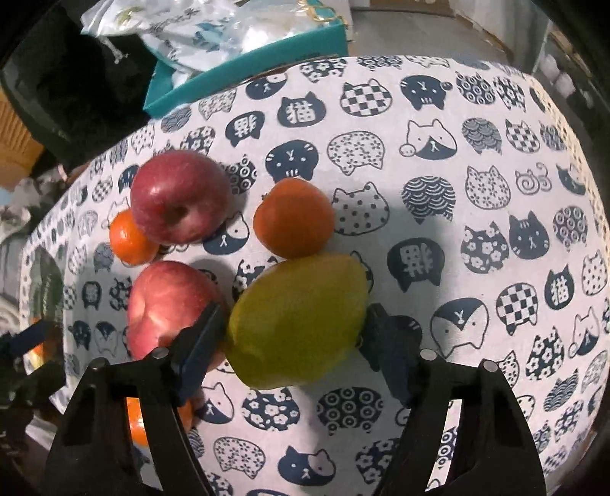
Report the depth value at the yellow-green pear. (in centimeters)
About 9.1 centimetres
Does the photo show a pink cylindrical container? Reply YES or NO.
NO
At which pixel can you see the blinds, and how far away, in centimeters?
I don't see any blinds in this image.
